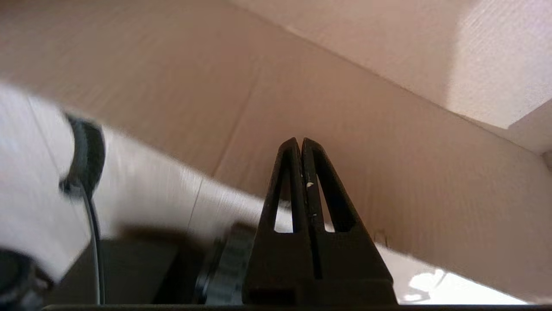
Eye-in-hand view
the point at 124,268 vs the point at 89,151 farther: The point at 124,268.
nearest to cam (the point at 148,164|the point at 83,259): The point at 148,164.
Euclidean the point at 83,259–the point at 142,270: 109 millimeters.
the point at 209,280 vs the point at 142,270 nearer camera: The point at 209,280.
